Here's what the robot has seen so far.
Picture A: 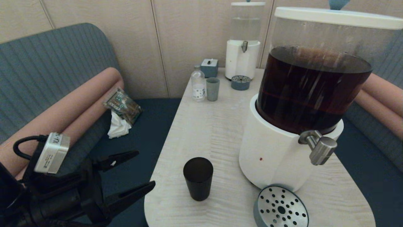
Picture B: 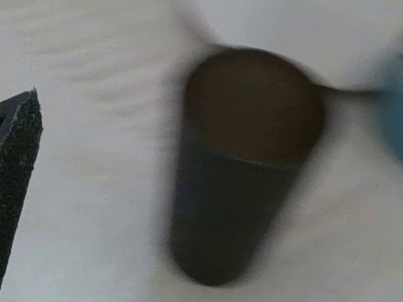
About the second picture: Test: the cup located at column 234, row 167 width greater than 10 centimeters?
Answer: no
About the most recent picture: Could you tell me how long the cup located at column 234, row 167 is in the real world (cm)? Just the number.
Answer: 12.5
